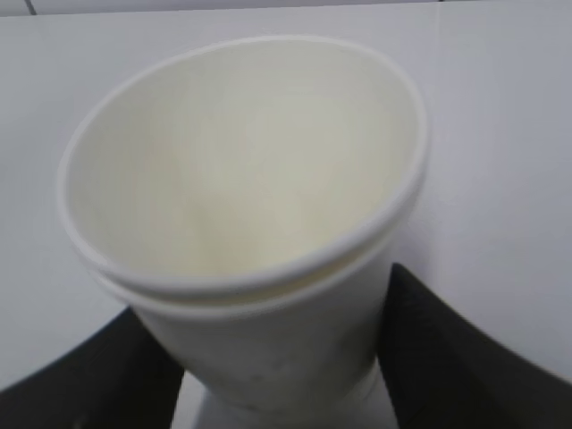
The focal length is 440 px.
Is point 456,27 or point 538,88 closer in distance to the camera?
point 538,88

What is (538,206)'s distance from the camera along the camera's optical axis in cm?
16.5

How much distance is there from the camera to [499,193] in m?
0.17

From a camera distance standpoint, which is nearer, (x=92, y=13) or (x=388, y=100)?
(x=388, y=100)

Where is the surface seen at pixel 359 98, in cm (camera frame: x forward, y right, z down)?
(9.9, 1.6, -2.2)

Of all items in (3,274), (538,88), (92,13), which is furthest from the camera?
(92,13)

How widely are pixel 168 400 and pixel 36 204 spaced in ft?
0.51

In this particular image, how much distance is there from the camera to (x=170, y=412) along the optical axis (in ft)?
0.33

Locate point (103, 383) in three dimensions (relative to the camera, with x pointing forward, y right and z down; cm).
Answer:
(6.8, -2.8, 2.9)

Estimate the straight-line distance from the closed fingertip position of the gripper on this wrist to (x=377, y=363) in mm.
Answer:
33

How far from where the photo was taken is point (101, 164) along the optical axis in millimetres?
94

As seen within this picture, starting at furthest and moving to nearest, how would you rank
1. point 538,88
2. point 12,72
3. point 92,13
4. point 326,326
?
point 92,13
point 12,72
point 538,88
point 326,326

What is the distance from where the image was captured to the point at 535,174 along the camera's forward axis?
0.583 ft

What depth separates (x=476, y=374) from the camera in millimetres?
71

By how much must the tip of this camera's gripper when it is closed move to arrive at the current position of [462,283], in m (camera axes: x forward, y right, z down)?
(0.024, 0.058, 0.003)

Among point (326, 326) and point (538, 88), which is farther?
point (538, 88)

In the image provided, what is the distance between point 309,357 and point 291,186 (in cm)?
5.8

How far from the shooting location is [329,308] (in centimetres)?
7.2

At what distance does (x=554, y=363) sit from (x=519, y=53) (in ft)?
0.64

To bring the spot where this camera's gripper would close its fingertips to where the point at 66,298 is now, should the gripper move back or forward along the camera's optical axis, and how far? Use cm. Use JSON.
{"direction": "forward", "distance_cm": 4.5}

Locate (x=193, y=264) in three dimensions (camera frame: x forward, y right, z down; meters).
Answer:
(0.128, -0.027, 0.019)

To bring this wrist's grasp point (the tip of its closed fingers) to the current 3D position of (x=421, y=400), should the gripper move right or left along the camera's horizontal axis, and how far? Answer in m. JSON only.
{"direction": "right", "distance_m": 0.028}

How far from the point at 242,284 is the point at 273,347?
20 millimetres

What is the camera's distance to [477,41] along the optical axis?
27.3cm

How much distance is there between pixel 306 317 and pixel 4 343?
13.6 centimetres

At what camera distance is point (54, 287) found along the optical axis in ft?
0.56
